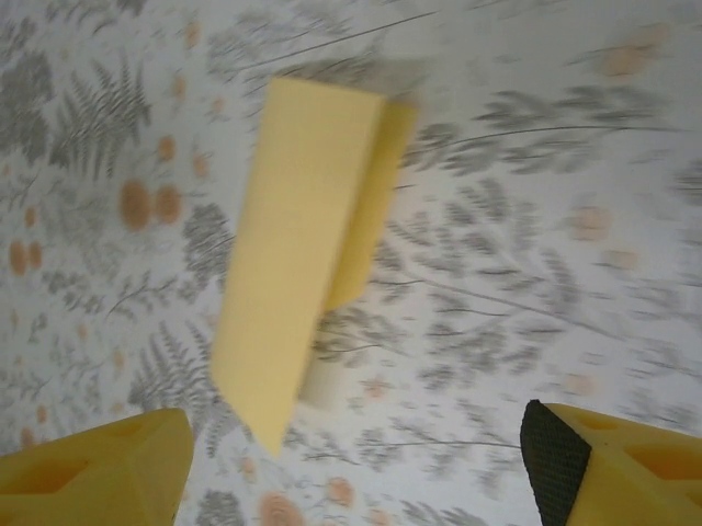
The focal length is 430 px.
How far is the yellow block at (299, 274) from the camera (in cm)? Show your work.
True span ≈ 18.9 cm
Edges: (260, 440), (344, 88)
Apparent span = sqrt((344 - 260)^2 + (440 - 88)^2) = 362 px
Distance = focal length * true span / apparent span = 430 * 18.9 / 362 = 22.5 cm
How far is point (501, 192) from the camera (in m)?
0.188
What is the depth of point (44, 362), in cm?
42.8
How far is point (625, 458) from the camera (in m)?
0.066
